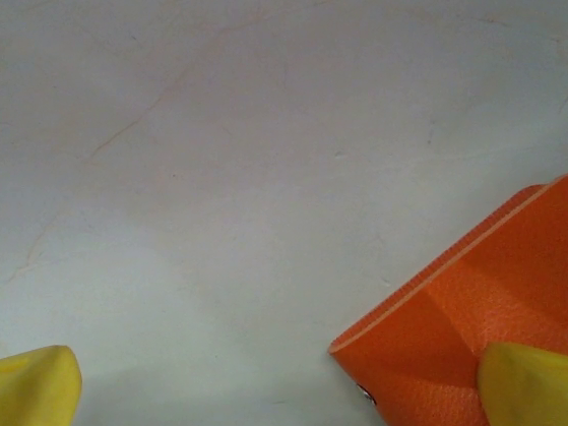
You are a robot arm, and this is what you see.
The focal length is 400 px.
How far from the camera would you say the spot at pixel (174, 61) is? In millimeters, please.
113mm
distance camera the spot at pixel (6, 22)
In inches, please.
4.7in
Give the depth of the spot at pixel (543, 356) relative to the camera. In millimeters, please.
83mm
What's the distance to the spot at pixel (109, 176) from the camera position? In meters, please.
0.115m
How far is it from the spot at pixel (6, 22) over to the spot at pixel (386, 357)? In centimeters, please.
14.5cm
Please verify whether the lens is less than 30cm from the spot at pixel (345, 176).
yes
